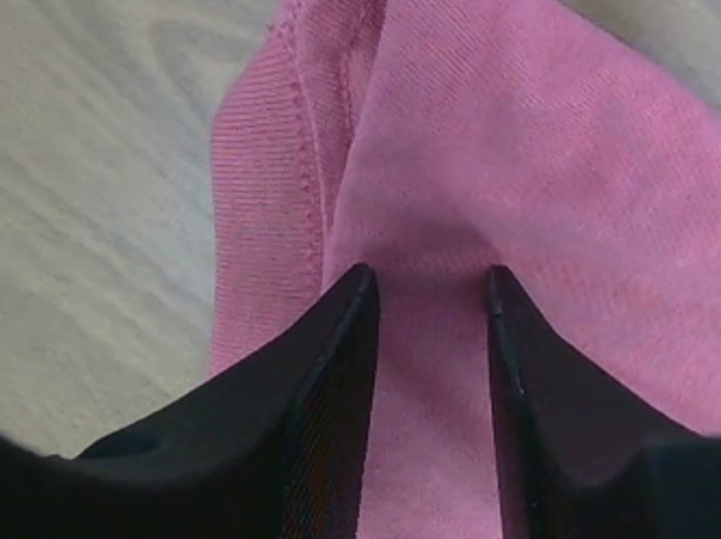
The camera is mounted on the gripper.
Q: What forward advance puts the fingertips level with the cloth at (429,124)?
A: 0.7 in
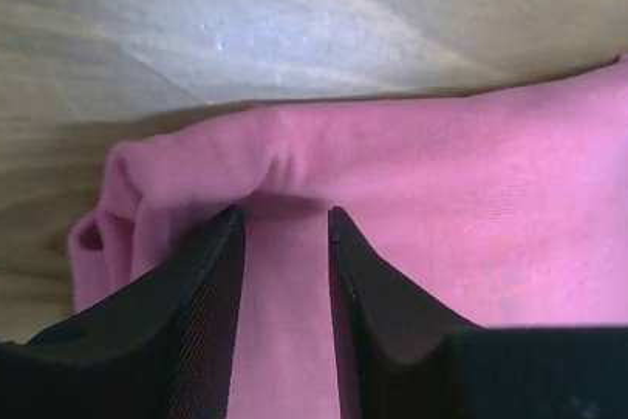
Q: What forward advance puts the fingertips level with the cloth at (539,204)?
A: 1.2 in
